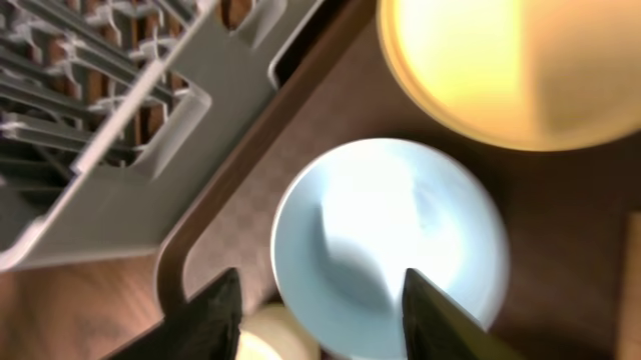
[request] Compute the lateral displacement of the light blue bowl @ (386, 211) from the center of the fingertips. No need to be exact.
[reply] It's 4 cm to the right.
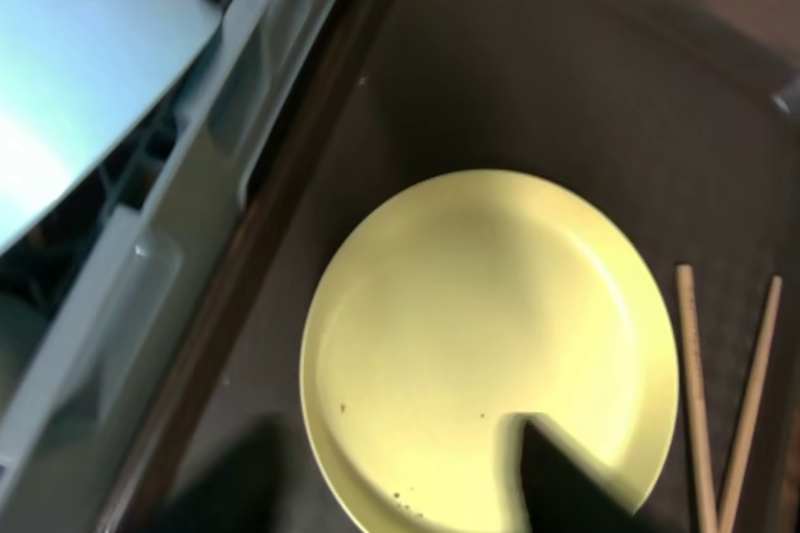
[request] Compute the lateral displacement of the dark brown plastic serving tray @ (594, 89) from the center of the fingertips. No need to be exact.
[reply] It's 12 cm to the right.
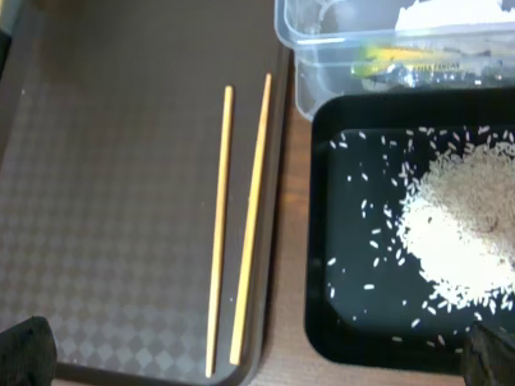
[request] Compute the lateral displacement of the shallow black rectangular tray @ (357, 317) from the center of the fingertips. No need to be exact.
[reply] It's 7 cm to the right.
